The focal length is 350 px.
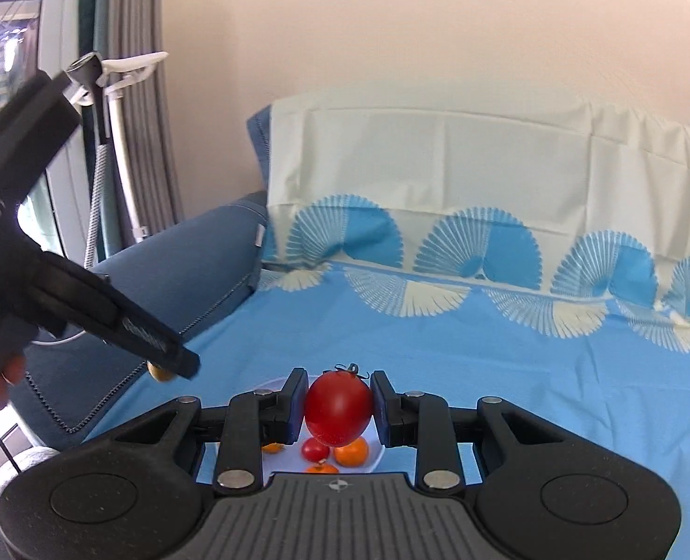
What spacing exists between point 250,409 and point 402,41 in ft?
2.83

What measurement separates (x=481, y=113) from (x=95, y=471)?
29.66 inches

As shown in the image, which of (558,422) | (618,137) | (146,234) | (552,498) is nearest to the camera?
(552,498)

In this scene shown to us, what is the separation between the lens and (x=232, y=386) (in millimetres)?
467

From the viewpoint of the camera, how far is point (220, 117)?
0.96m

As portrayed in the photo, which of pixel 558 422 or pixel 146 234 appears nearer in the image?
pixel 558 422

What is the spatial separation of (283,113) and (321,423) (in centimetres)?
78.2

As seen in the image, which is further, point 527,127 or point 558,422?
point 527,127

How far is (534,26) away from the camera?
545mm

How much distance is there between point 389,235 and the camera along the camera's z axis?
72.4cm

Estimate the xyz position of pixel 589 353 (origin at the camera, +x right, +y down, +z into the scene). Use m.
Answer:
(0.410, 0.116, 0.471)

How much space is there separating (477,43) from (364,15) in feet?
0.93

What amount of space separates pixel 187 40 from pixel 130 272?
2.898 feet

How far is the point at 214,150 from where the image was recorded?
1.01m

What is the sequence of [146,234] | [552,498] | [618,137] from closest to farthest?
[552,498] → [618,137] → [146,234]

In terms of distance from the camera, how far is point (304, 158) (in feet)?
2.43

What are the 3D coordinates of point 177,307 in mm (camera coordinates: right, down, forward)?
(-280, 43, 536)

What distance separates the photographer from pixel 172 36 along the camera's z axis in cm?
86.9

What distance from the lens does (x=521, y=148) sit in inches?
23.88

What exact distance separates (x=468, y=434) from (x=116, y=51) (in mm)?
1208

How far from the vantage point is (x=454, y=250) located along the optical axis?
0.69 metres

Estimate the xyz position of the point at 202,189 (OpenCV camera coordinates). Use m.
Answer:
(-0.480, -0.310, 1.090)

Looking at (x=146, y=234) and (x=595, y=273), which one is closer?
(x=595, y=273)
